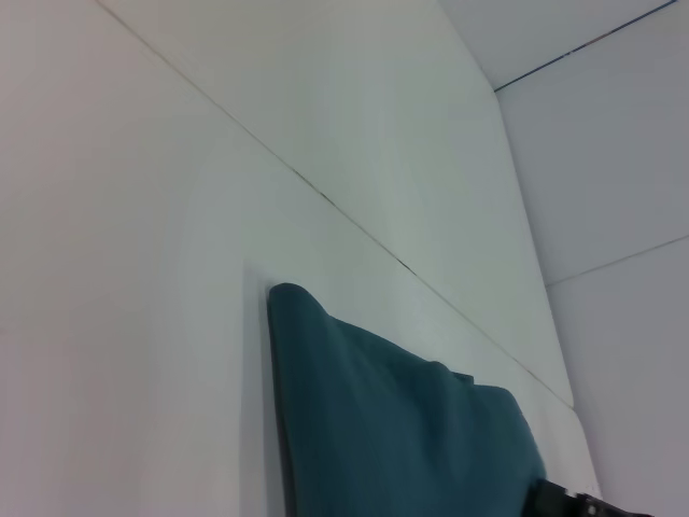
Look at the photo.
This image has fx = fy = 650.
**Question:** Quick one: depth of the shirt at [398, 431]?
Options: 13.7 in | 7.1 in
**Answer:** 13.7 in

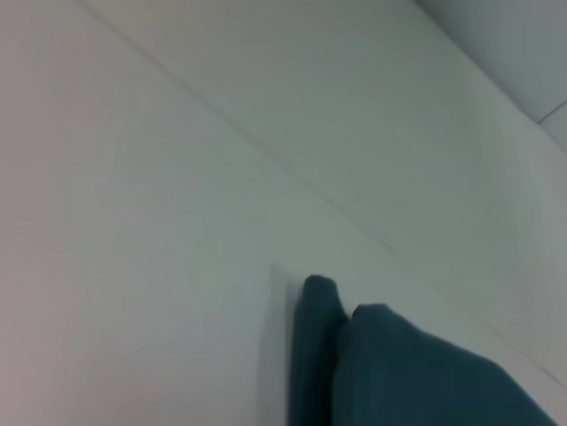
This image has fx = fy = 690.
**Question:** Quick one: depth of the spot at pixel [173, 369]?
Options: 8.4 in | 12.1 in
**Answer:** 8.4 in

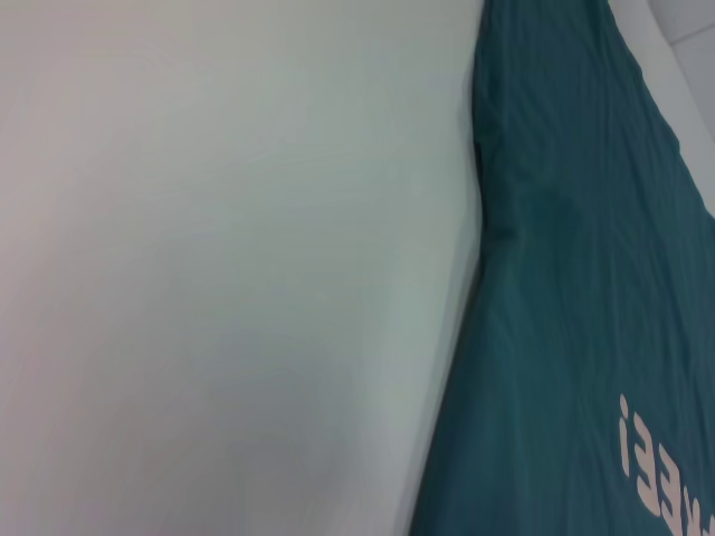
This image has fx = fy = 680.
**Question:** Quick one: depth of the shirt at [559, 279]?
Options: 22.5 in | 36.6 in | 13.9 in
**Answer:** 13.9 in

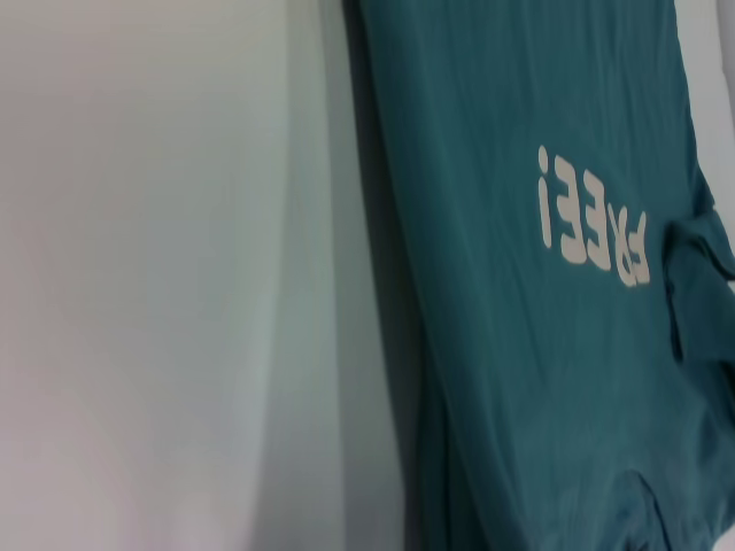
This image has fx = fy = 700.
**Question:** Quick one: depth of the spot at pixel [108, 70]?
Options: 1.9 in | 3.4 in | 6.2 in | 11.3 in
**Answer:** 6.2 in

